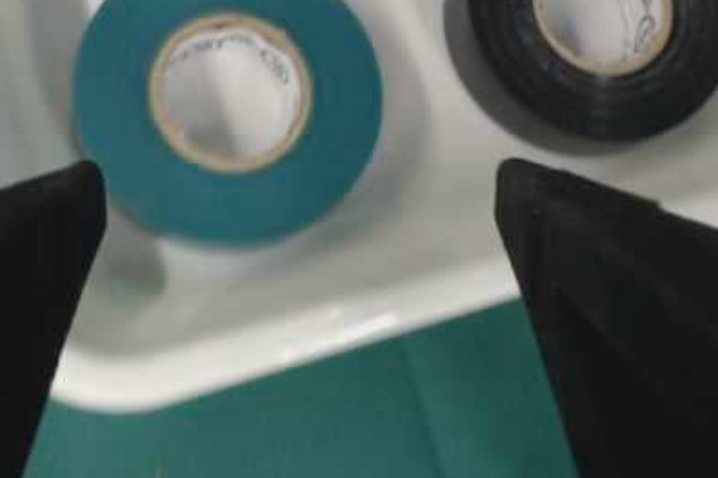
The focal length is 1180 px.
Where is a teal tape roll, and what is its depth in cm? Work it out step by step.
Position in the image: (208, 2)
Endpoints: (76, 62), (378, 129)
Apparent size = sqrt((378 - 76)^2 + (129 - 62)^2) = 309 px
Real size: about 7.1 cm
Depth = focal length * real size / apparent size = 1180 * 7.1 / 309 = 27.1 cm
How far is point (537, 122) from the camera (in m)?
0.299
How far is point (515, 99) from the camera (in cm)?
28.5
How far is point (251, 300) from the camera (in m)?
0.266
